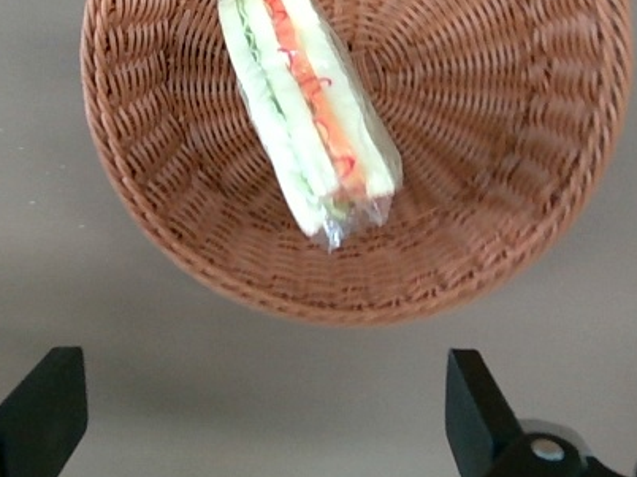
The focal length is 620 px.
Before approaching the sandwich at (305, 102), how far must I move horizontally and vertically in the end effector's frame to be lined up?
Right by 0.8 cm, up by 5.8 cm
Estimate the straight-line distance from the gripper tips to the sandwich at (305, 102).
About 14.9 cm
